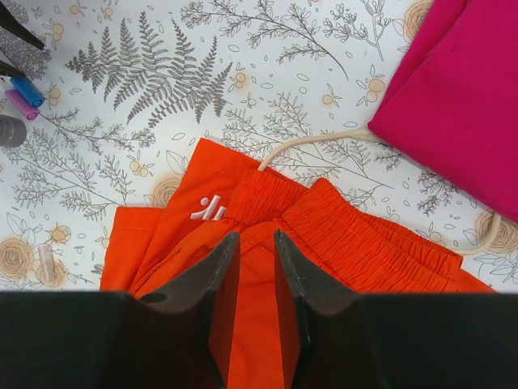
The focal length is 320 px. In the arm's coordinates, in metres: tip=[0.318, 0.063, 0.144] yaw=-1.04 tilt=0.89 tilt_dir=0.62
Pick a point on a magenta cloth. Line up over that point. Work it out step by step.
Magenta cloth: at (448, 109)
Spot straight below the gripper: (270, 224)
Gap right in the picture ≈ 0.135 m
Gap up in the picture ≈ 0.089 m
Picture right, in the arm's axes = (cos(yaw), sin(yaw)) = (cos(-1.04), sin(-1.04)) = (0.506, -0.862)
Picture up, in the arm's axes = (-sin(yaw), cos(yaw)) = (0.862, 0.506)
Move = gap right · picture right + gap up · picture up = 0.135 · (0.506, -0.862) + 0.089 · (0.862, 0.506) = (0.145, -0.071) m
Goal = tip + move = (0.318, 0.063) + (0.145, -0.071) = (0.463, -0.008) m
Distance to move = √(0.145² + (-0.071)²) = 0.161 m
Already lined up (within 0.02 m)? 0.161 ≥ 0.02, so no
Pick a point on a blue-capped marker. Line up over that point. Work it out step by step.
Blue-capped marker: at (22, 84)
Spot straight below the gripper: (270, 224)
Gap right in the picture ≈ -0.232 m
Gap up in the picture ≈ 0.124 m
Picture right, in the arm's axes = (cos(yaw), sin(yaw)) = (cos(-1.04), sin(-1.04)) = (0.506, -0.862)
Picture up, in the arm's axes = (-sin(yaw), cos(yaw)) = (0.862, 0.506)
Move = gap right · picture right + gap up · picture up = -0.232 · (0.506, -0.862) + 0.124 · (0.862, 0.506) = (-0.011, 0.263) m
Goal = tip + move = (0.318, 0.063) + (-0.011, 0.263) = (0.307, 0.326) m
Distance to move = √((-0.011)² + 0.263²) = 0.263 m
Already lined up (within 0.02 m)? 0.263 ≥ 0.02, so no
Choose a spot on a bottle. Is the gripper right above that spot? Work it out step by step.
Bottle: at (13, 130)
Spot straight below the gripper: (270, 224)
Gap right in the picture ≈ -0.240 m
Gap up in the picture ≈ 0.082 m
Picture right, in the arm's axes = (cos(yaw), sin(yaw)) = (cos(-1.04), sin(-1.04)) = (0.506, -0.862)
Picture up, in the arm's axes = (-sin(yaw), cos(yaw)) = (0.862, 0.506)
Move = gap right · picture right + gap up · picture up = -0.240 · (0.506, -0.862) + 0.082 · (0.862, 0.506) = (-0.051, 0.248) m
Goal = tip + move = (0.318, 0.063) + (-0.051, 0.248) = (0.267, 0.311) m
Distance to move = √((-0.051)² + 0.248²) = 0.253 m
Lined up (within 0.02 m)? 0.253 ≥ 0.02, so no
